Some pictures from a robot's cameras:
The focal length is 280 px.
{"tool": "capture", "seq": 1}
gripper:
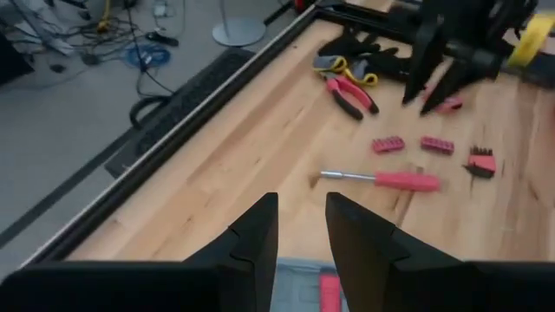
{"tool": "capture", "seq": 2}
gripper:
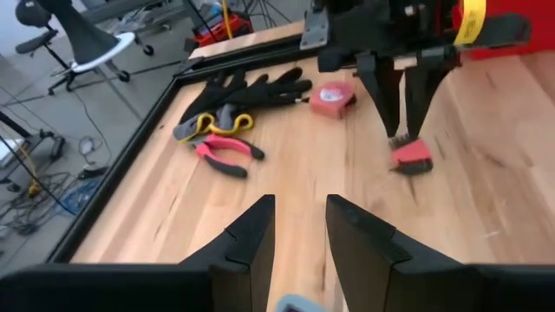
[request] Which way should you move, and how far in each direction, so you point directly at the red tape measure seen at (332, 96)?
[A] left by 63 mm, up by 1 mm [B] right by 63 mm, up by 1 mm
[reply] B
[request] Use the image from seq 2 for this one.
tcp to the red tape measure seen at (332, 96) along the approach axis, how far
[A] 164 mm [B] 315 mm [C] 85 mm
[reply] B
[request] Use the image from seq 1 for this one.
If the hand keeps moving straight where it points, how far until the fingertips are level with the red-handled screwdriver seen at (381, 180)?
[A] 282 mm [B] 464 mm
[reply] A
